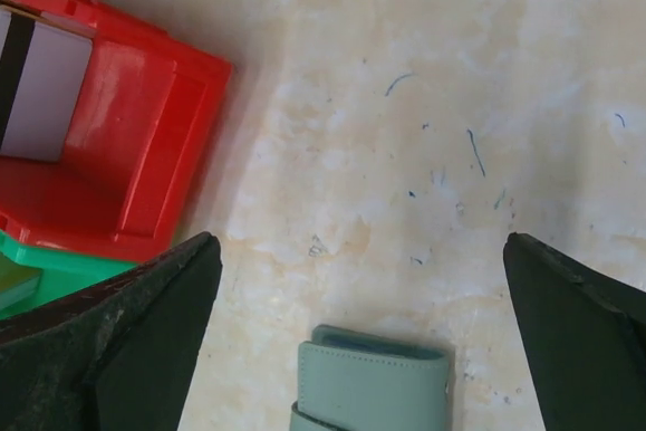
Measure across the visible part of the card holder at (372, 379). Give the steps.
True size ≈ 7.8 cm
Edges: (298, 382), (446, 385)
Apparent size = sqrt((446 - 298)^2 + (385 - 382)^2) = 148 px
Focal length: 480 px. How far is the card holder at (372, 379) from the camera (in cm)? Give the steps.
Depth = focal length * true size / apparent size = 480 * 7.8 / 148 = 25.3 cm
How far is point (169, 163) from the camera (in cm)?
26.0
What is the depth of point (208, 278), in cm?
13.7
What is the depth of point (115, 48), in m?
0.319
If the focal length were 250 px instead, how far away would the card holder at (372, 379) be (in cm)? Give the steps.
Depth = focal length * true size / apparent size = 250 * 7.8 / 148 = 13.2 cm
